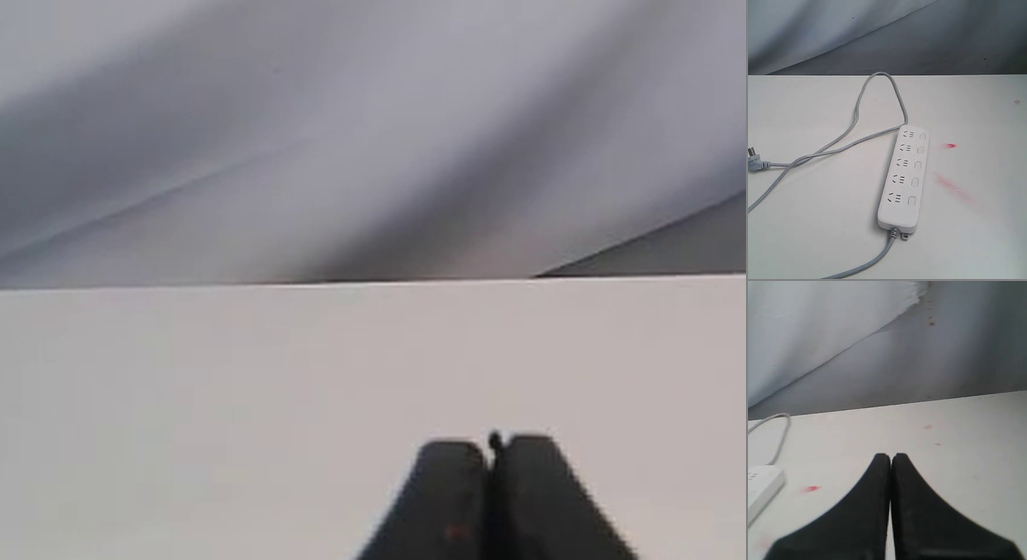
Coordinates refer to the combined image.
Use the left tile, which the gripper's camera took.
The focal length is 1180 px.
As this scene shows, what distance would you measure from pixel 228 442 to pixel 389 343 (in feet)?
0.379

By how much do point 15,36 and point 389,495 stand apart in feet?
1.687

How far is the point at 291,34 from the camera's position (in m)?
0.875

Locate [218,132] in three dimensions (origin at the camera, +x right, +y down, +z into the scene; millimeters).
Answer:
(-115, -112, 905)

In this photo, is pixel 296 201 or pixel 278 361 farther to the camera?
pixel 296 201

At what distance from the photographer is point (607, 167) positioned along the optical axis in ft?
2.975

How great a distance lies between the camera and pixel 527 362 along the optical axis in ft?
1.979

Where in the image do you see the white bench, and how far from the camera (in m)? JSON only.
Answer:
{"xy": [75, 502], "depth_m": 0.533}

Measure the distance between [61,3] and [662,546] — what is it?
0.604 metres

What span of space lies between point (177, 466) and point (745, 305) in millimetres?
310

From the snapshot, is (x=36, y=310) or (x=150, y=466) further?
(x=36, y=310)

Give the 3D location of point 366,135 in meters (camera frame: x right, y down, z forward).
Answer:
(-0.005, -0.109, 0.905)

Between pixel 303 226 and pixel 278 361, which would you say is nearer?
pixel 278 361

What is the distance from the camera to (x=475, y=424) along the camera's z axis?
55.4 centimetres

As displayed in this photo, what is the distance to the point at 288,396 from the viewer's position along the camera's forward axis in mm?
600

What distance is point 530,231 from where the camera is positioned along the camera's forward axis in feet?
3.061

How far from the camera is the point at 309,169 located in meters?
0.917

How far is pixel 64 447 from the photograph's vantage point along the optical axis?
0.579 meters
